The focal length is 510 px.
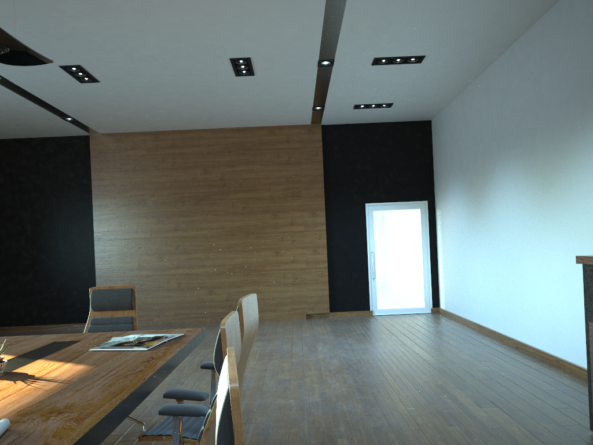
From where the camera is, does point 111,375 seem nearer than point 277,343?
Yes

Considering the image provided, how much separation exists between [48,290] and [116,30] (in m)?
6.20

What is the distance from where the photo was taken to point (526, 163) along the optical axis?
19.6 feet

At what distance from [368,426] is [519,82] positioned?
447 centimetres

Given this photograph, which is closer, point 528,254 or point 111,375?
point 111,375

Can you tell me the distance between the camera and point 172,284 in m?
9.78

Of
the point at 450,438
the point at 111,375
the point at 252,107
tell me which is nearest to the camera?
the point at 111,375

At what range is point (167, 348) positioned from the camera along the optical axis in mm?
3134

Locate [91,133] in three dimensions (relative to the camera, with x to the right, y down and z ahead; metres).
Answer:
(-3.90, -2.15, 9.78)

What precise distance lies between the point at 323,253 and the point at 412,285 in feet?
6.05

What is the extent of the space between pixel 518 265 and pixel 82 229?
7.74 meters

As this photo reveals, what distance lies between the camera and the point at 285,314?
9.79 m

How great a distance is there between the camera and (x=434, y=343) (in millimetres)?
6945

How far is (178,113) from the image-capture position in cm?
865

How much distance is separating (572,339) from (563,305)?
350 millimetres

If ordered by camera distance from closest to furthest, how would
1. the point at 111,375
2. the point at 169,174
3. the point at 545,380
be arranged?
the point at 111,375 → the point at 545,380 → the point at 169,174

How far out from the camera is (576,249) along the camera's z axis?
4986 mm

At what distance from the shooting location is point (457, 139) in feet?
27.5

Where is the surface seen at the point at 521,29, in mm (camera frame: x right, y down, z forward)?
(2527, -2435, 5761)

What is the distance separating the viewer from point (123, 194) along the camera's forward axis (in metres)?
9.78

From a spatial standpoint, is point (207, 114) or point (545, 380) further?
point (207, 114)

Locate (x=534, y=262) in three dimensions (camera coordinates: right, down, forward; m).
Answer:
(2.73, 0.19, 5.87)

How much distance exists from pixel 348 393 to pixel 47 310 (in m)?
7.34
